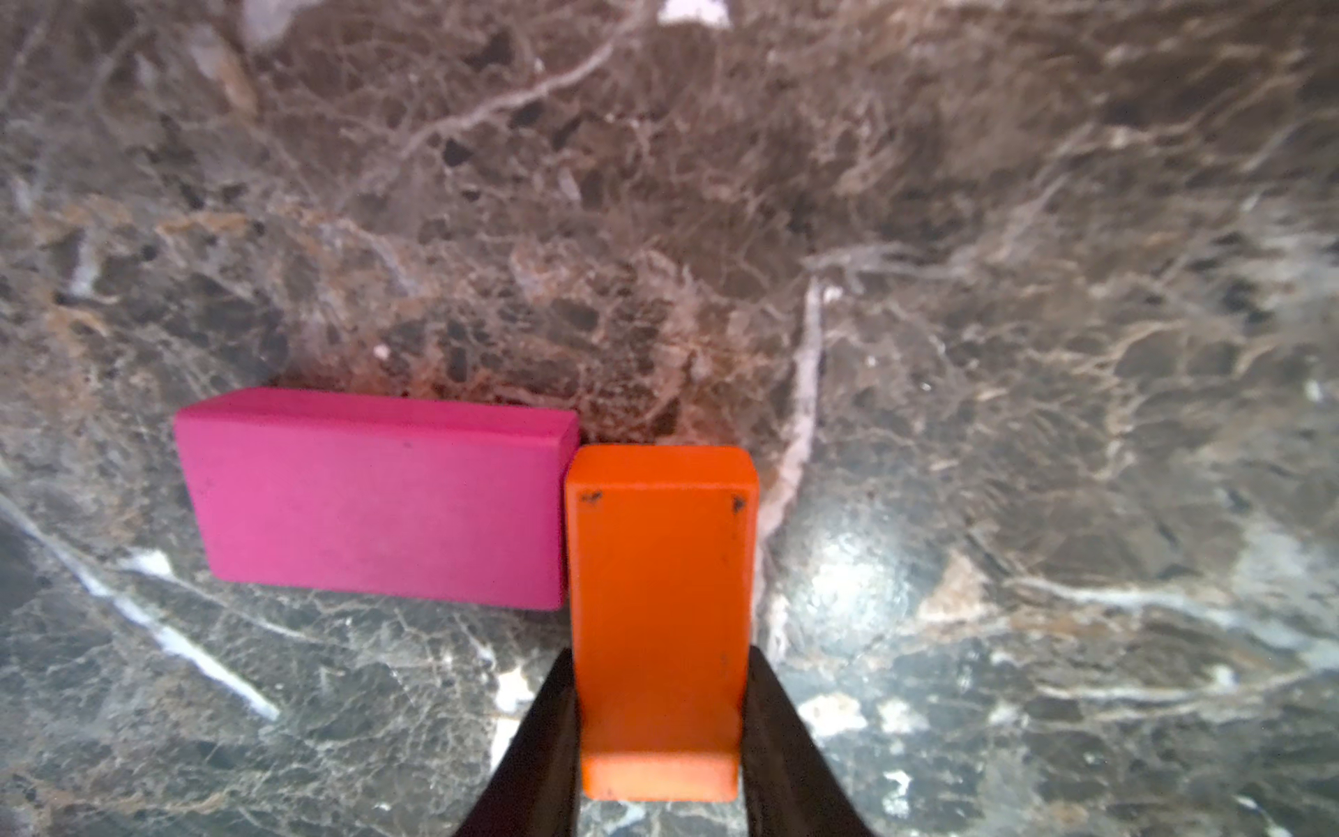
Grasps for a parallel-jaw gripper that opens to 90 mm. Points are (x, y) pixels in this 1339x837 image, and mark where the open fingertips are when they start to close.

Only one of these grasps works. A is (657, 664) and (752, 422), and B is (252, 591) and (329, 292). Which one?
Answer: B

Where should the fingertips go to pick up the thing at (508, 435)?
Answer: [[392, 325], [427, 609]]

